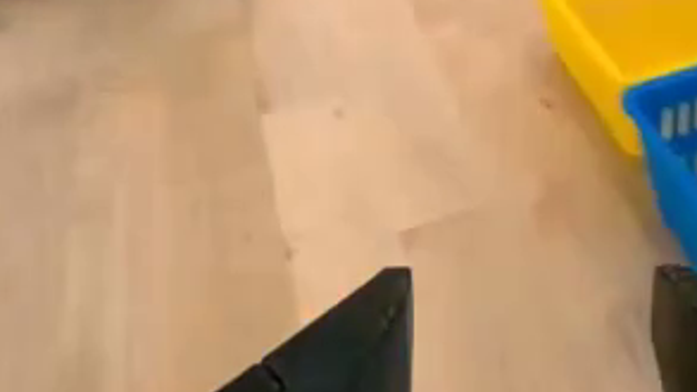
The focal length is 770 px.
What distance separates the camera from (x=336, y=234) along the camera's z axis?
32.9cm

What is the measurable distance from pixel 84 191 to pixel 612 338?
250mm

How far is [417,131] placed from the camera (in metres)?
0.359

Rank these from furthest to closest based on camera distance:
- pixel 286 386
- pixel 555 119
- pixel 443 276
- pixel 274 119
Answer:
pixel 274 119 > pixel 555 119 > pixel 443 276 > pixel 286 386

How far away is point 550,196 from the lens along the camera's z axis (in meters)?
0.316

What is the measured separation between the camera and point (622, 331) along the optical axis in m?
0.268

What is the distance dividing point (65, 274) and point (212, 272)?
0.215ft

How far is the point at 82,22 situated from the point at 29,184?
13.6 centimetres

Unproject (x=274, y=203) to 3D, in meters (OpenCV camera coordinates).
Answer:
(-0.031, 0.003, 0.348)

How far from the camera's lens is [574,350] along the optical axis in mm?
267

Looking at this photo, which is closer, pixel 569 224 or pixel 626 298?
pixel 626 298

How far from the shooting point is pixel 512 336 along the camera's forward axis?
277 mm

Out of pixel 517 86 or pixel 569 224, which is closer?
pixel 569 224

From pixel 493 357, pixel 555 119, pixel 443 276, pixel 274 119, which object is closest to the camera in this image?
pixel 493 357

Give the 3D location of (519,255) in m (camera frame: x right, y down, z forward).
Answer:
(0.068, 0.023, 0.300)

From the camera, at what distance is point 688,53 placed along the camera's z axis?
36.0 cm

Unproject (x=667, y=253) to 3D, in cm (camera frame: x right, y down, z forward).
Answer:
(12.4, 2.2, 28.5)

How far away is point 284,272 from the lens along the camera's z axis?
0.321 metres

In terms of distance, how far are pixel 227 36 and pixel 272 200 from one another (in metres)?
0.137

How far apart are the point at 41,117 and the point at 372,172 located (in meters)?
0.190

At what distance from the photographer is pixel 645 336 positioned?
10.39 inches

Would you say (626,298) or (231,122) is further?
(231,122)
